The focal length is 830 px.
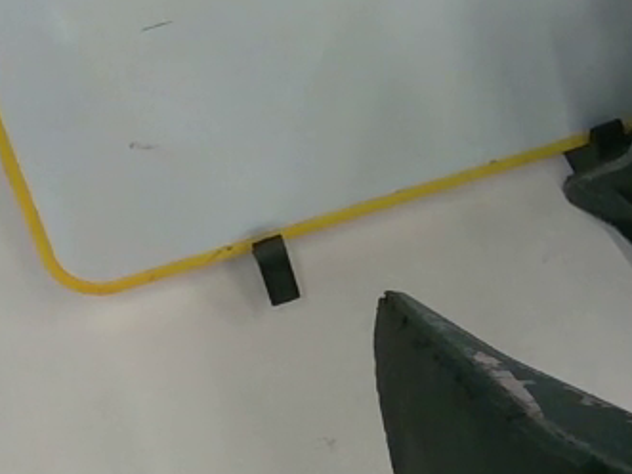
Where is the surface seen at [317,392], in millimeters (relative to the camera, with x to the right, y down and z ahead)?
(-1, 67, 364)

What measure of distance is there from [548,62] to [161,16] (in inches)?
6.56

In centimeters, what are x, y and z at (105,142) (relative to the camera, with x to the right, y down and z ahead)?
(-8.0, -3.6, 30.3)

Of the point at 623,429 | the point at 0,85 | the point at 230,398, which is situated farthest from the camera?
the point at 230,398

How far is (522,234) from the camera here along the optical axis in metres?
0.395

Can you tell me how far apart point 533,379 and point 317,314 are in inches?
10.58

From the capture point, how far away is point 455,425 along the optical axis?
0.111 meters

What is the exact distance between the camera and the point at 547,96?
370 mm

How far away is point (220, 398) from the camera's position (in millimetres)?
360

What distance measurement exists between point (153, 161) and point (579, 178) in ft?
0.617

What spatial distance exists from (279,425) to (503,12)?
192mm

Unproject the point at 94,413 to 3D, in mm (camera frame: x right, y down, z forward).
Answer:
(-98, 78, 353)

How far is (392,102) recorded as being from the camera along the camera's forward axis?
34.3 cm

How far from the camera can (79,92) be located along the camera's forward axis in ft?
0.952

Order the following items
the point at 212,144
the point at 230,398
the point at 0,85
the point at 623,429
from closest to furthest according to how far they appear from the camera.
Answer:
the point at 623,429, the point at 0,85, the point at 212,144, the point at 230,398

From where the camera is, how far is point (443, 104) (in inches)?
13.86

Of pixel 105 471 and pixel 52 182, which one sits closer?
pixel 52 182

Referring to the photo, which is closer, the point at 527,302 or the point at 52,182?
the point at 52,182

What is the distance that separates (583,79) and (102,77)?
0.206 metres

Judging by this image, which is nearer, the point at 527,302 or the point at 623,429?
the point at 623,429

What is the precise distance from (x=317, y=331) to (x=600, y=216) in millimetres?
137

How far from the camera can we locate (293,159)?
1.111 feet

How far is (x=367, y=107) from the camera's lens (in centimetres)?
34.0
